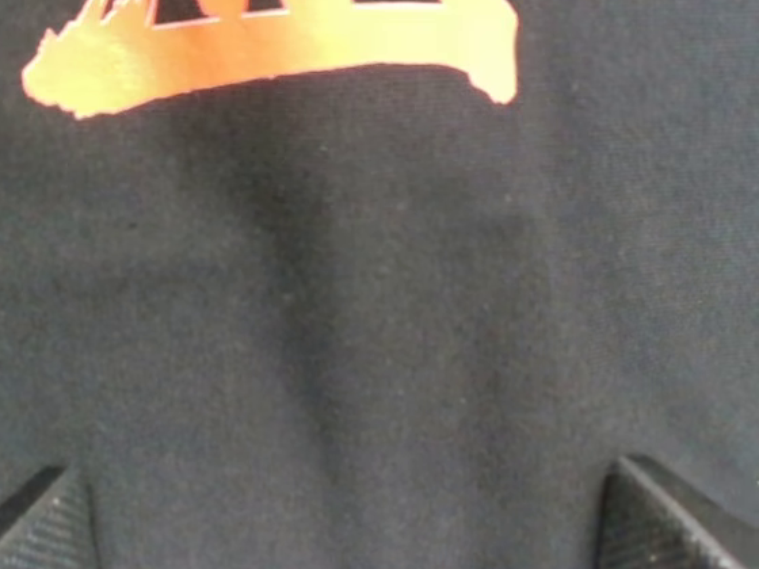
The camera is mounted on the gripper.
Distance the end effector must still advance to draw even with the orange-yellow character located at (283,39)? Measure in cm. Round it. Leave out the unit. 3
Sideways and up-down adjustment to point the claw at the orange-yellow character located at (283,39)? Measure in cm. Round it. 1 left, 6 up
